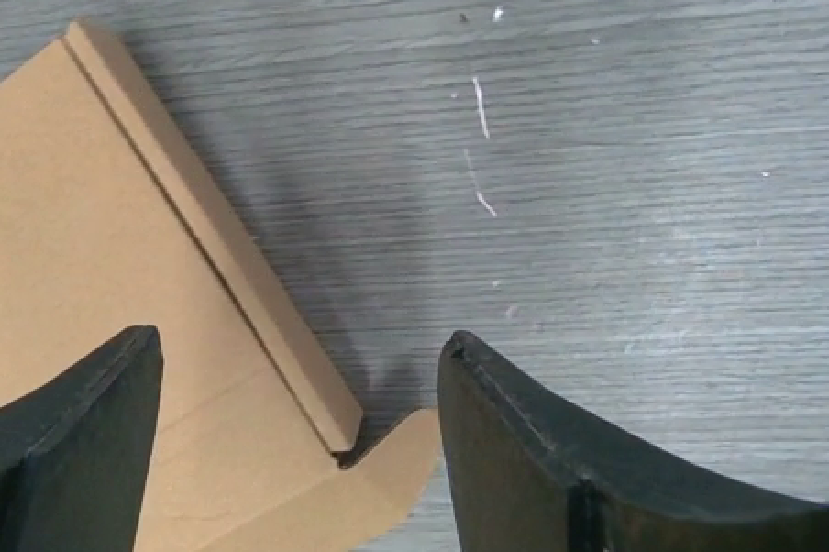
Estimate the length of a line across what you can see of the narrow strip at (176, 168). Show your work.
Actual size ≈ 13.0 cm
Edge pixels: (80, 20), (355, 444)
Size in the image = √((355 - 80)² + (444 - 20)²) = 505 px
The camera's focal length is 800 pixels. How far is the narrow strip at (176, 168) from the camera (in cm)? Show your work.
Depth = focal length · actual size / size in the image = 800 · 13.0 / 505 = 20.6 cm
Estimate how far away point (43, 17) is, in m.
0.235
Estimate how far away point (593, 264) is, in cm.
21.7
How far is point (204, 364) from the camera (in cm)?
20.4
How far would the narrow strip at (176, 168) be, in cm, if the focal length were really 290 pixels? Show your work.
Depth = focal length · actual size / size in the image = 290 · 13.0 / 505 = 7.5 cm
